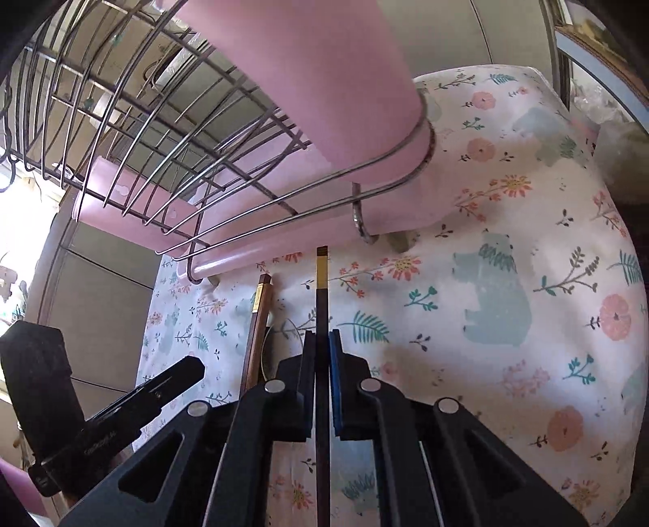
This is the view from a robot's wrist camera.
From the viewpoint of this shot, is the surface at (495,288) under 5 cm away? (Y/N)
N

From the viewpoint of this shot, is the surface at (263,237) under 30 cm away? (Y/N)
Y

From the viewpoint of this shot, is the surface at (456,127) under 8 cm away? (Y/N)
N

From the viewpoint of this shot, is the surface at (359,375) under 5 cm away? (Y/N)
N

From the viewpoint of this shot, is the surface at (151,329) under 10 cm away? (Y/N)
N

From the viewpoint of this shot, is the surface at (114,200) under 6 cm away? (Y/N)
N

